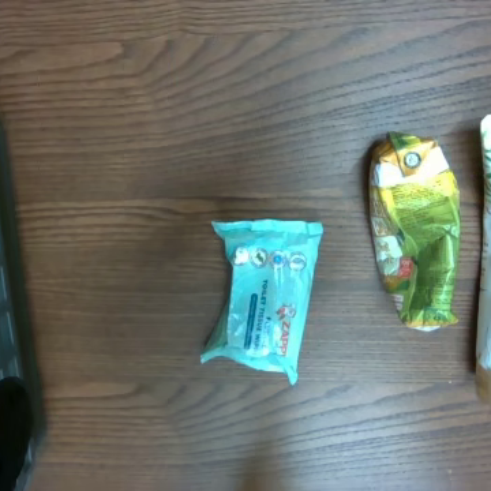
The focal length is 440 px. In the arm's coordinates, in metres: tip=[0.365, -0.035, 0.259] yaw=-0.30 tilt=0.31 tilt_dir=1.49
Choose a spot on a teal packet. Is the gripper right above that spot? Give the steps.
Teal packet: pixel (272, 246)
Going straight down, the gripper lands at: (278, 242)
Error right in the picture ~ -0.005 m
Error up in the picture ~ -0.004 m
Picture right, in the arm's axes = (cos(yaw), sin(yaw)) = (cos(-0.30), sin(-0.30)) = (0.955, -0.296)
Picture up, in the arm's axes = (-sin(yaw), cos(yaw)) = (0.296, 0.955)
Move = error right * picture right + error up * picture up = -0.005 * (0.955, -0.296) + (-0.004) * (0.296, 0.955) = (-0.006, -0.002) m
New position = tip + move = (0.365, -0.035) + (-0.006, -0.002) = (0.359, -0.037) m
Distance to move = sqrt((-0.006)**2 + (-0.002)**2) = 0.006 m
Lined up (within 0.02 m)? 0.006 < 0.02, so yes
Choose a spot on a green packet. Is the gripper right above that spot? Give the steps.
Green packet: pixel (413, 186)
Going straight down, the gripper lands at: (278, 242)
Error right in the picture ~ 0.090 m
Error up in the picture ~ 0.044 m
Picture right, in the arm's axes = (cos(yaw), sin(yaw)) = (cos(-0.30), sin(-0.30)) = (0.955, -0.296)
Picture up, in the arm's axes = (-sin(yaw), cos(yaw)) = (0.296, 0.955)
Move = error right * picture right + error up * picture up = 0.090 * (0.955, -0.296) + 0.044 * (0.296, 0.955) = (0.099, 0.015) m
New position = tip + move = (0.365, -0.035) + (0.099, 0.015) = (0.464, -0.020) m
Distance to move = sqrt(0.099**2 + 0.015**2) = 0.100 m
Lined up (within 0.02 m)? 0.100 >= 0.02, so no
